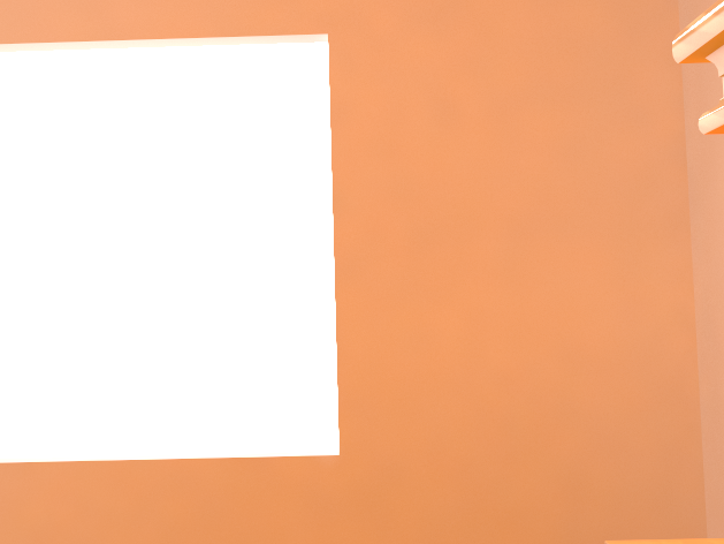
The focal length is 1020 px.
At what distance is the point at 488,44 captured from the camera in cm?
332

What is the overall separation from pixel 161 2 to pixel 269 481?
5.21 ft

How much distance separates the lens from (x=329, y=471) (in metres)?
3.25

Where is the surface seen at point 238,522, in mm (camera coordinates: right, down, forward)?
(-390, 789, 3234)

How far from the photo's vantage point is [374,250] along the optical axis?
10.8 feet

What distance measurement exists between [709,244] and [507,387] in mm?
756

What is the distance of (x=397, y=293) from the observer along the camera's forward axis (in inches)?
129

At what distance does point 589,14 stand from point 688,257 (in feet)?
2.78

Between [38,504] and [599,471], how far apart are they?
69.8 inches

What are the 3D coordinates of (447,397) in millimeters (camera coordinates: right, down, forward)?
(269, 395, 3270)

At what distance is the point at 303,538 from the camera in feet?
10.6

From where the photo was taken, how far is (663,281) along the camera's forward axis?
10.8 feet

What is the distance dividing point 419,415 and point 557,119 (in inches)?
41.3

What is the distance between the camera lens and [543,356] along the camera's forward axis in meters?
3.28

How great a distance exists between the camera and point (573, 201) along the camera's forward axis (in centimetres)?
331

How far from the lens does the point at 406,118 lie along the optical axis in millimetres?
3307

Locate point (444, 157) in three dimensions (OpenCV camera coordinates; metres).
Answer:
(0.27, -0.37, 3.30)

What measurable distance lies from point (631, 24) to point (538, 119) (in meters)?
0.44
